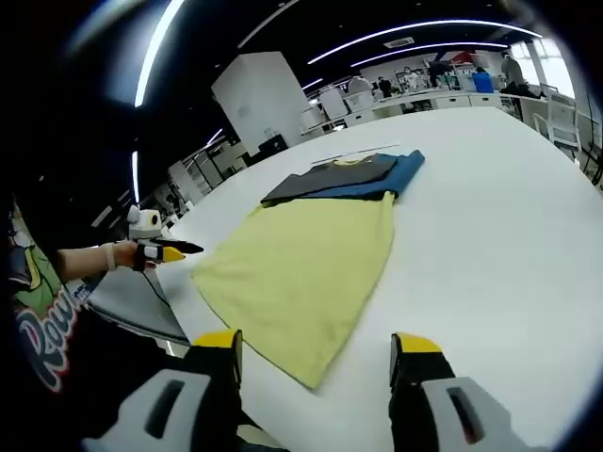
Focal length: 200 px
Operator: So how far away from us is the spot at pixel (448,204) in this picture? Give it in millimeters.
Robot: Estimated at 188 millimeters.
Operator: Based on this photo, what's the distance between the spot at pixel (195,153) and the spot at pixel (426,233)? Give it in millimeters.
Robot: approx 6205 millimeters
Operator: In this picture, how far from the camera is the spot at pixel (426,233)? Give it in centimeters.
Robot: Close to 17.4 centimeters.
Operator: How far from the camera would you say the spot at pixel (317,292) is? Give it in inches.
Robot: Approximately 7.0 inches.
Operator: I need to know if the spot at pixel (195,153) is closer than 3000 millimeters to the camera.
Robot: no
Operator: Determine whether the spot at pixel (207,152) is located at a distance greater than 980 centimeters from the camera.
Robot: no
